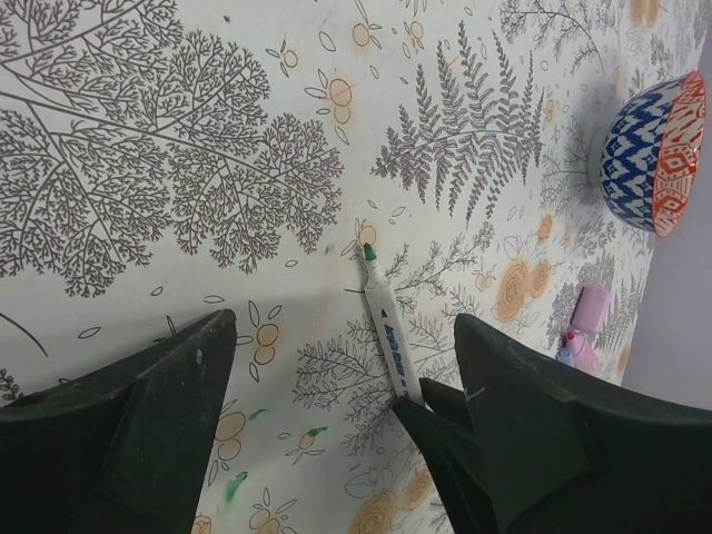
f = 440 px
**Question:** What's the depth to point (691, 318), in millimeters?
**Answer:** 557 millimeters

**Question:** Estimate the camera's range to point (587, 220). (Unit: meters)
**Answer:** 0.367 meters

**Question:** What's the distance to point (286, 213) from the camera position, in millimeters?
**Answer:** 160 millimeters

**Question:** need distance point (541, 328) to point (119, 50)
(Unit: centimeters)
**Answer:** 33.3 centimeters

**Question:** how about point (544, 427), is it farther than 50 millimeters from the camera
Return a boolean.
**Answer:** true

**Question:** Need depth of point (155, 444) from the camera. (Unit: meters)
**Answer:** 0.090 meters

